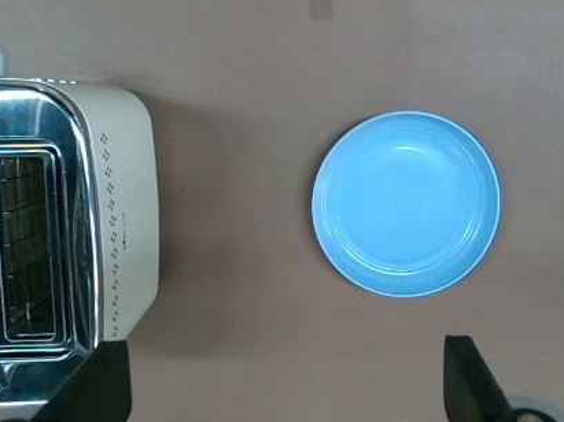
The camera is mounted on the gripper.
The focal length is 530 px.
**Question:** To lose sight of the toaster at column 121, row 211 as quickly as possible by panning, which way should the camera go, right or left?
**Answer:** Right.

**Question:** If this photo were flipped vertically, which side would the blue plate at column 408, row 203 be on, left or right?
**Answer:** Right.

**Question:** If the arm jogs its gripper a bit to the left in the camera image, does that move it toward or away from the toaster at column 121, row 211?
**Answer:** Toward.

